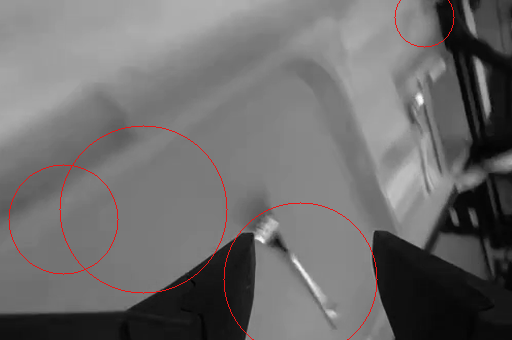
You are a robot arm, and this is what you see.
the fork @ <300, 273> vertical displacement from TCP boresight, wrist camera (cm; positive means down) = 13.6
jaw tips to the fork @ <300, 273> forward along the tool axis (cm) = 18.5
